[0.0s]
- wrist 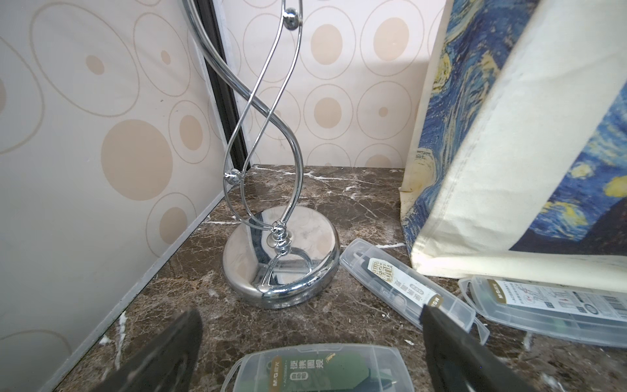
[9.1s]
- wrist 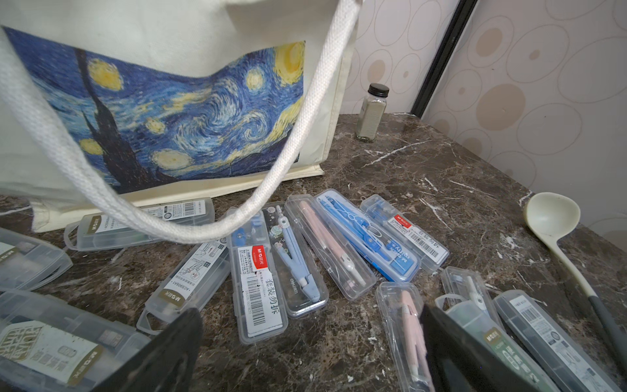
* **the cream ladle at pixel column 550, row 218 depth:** 14in
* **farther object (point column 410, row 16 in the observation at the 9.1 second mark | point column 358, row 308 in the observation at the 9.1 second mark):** Point column 410, row 16 in the observation at the 9.1 second mark
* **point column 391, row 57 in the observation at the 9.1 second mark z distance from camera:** 24in
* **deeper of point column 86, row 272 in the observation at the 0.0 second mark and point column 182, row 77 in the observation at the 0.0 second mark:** Point column 182, row 77 in the observation at the 0.0 second mark
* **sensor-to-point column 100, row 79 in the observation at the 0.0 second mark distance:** 10in
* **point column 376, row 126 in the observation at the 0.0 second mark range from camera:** 18in
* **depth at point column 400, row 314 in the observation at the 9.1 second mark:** 9in
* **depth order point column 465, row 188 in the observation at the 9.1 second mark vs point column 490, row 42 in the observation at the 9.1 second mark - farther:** Point column 490, row 42 in the observation at the 9.1 second mark
